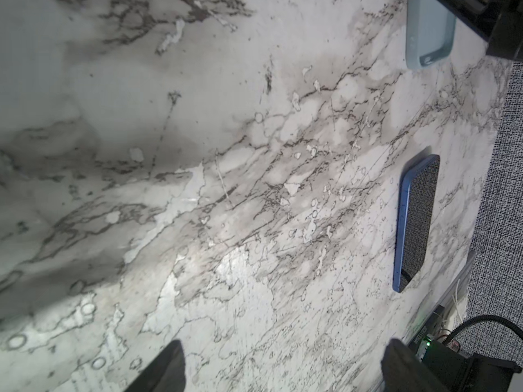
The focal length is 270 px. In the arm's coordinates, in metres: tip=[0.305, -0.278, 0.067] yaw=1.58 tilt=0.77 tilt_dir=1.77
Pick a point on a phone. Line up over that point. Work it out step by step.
Phone: at (419, 180)
Going straight down, the gripper lands at: (195, 279)
Gap right in the image: about 0.235 m
Gap up in the image: about 0.007 m
Image right, in the arm's axes = (cos(yaw), sin(yaw)) = (cos(1.58), sin(1.58)) = (-0.009, 1.000)
Image up, in the arm's axes = (-sin(yaw), cos(yaw)) = (-1.000, -0.009)
Move = gap right * image right + gap up * image up = 0.235 * (-0.009, 1.000) + 0.007 * (-1.000, -0.009) = (-0.009, 0.235) m
Target = tip + move = (0.305, -0.278) + (-0.009, 0.235) = (0.296, -0.043) m
Length of the move = sqrt((-0.009)^2 + 0.235^2) = 0.235 m
Lined up to begin with (within 0.02 m)? 0.235 >= 0.02, so no
